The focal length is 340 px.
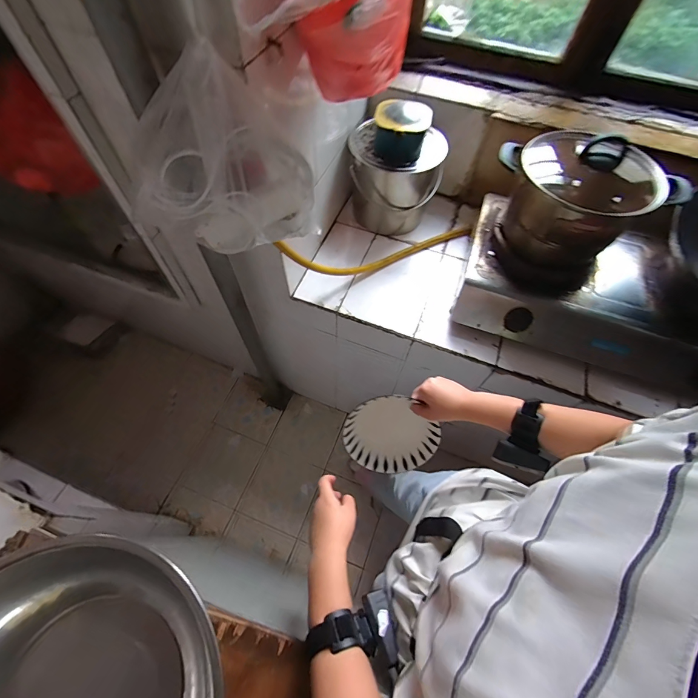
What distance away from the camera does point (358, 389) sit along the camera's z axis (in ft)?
3.985

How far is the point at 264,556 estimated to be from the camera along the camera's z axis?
1187mm

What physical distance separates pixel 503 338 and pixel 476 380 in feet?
0.393

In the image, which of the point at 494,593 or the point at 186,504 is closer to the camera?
the point at 494,593

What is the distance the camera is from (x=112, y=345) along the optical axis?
164.0 centimetres

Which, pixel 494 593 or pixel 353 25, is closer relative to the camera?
pixel 494 593

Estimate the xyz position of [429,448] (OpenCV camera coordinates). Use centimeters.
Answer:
(15.1, 18.7, 64.6)

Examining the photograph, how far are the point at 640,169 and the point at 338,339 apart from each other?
29.45 inches

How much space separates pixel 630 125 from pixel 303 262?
842mm

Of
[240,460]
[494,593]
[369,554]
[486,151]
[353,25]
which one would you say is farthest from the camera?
[240,460]

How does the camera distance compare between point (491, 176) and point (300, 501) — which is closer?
point (491, 176)

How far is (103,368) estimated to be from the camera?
1601 millimetres

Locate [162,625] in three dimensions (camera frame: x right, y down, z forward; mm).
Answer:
(-240, 357, 444)

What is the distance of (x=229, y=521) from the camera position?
1.258 m

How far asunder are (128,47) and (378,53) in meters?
0.313

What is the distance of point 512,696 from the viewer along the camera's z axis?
187 millimetres

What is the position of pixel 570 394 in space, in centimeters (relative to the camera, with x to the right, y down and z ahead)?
(50.4, 10.4, 78.2)

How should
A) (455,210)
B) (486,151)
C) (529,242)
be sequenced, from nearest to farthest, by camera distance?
(529,242)
(486,151)
(455,210)

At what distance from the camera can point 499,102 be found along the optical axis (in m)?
0.864

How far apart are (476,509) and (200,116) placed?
0.633 metres

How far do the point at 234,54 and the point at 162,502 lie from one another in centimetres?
139.6

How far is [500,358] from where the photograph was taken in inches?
32.19

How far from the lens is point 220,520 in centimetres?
126.6
